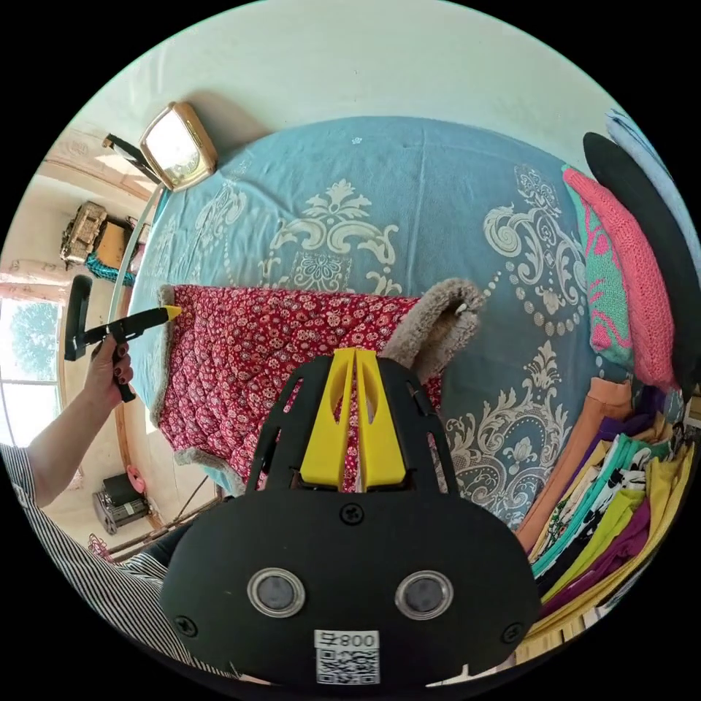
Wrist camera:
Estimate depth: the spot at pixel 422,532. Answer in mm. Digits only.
39
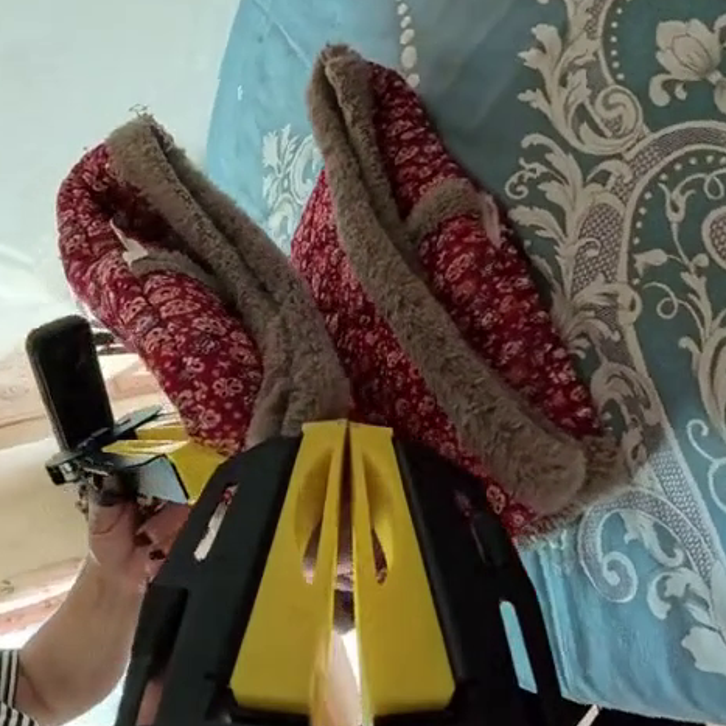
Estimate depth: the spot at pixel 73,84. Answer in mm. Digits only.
601
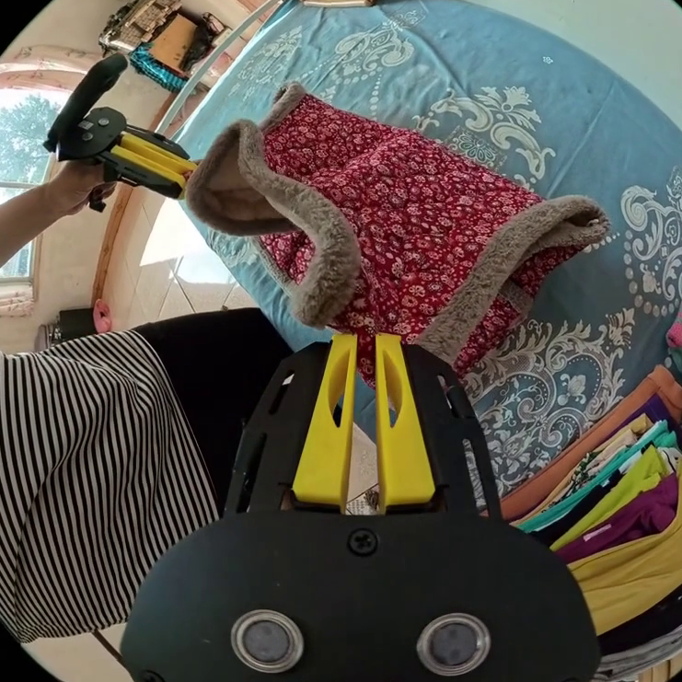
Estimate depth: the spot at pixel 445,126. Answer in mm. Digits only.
350
